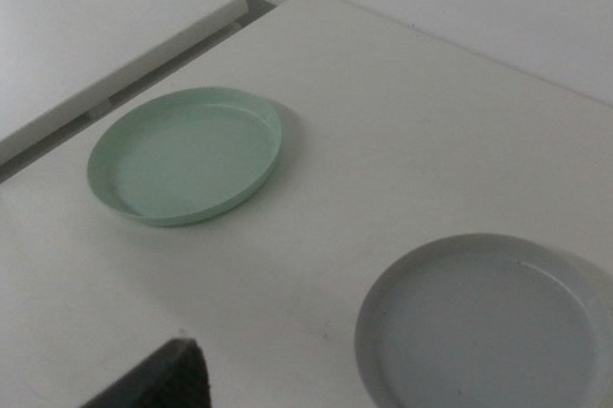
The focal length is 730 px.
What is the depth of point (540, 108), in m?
0.72
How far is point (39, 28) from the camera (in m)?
0.90
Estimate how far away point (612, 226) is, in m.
0.61
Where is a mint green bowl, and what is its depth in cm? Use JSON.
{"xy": [186, 156], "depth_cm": 71.6}
